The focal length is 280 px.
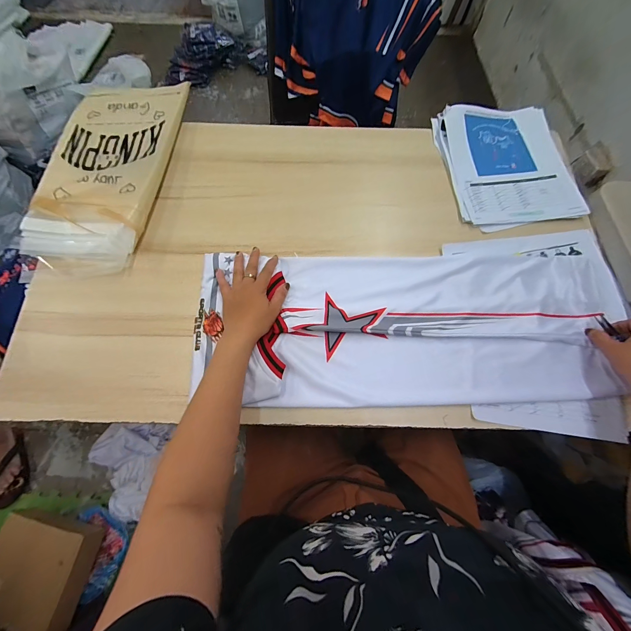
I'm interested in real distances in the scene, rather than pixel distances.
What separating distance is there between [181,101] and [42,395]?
1.979 feet

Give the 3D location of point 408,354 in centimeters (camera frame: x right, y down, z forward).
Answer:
(14.4, 6.1, 43.6)

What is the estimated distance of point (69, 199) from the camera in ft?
1.651

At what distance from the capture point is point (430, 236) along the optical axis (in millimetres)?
517

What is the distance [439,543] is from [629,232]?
0.592m

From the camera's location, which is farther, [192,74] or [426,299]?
[192,74]

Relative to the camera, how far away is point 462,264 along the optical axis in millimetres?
488

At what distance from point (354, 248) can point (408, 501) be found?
398mm

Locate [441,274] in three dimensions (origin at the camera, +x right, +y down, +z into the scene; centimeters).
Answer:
(21.6, -7.0, 48.1)

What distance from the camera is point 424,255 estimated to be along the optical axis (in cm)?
50.6

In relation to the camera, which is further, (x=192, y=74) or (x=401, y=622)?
(x=192, y=74)

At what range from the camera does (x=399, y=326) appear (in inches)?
17.54

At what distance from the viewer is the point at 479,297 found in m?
0.463

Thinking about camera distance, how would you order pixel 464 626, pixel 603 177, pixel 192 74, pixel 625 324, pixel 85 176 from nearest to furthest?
pixel 464 626
pixel 625 324
pixel 85 176
pixel 603 177
pixel 192 74

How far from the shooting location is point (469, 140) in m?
0.580

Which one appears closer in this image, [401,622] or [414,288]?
[401,622]

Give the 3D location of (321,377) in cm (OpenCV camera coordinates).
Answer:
(0.9, 9.6, 43.2)

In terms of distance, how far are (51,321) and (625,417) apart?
898 mm

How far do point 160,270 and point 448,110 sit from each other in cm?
65.9

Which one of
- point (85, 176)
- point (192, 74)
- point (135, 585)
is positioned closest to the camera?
point (135, 585)

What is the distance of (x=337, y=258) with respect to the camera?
505mm

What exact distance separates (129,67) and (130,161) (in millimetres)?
1541

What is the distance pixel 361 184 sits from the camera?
1.788 ft
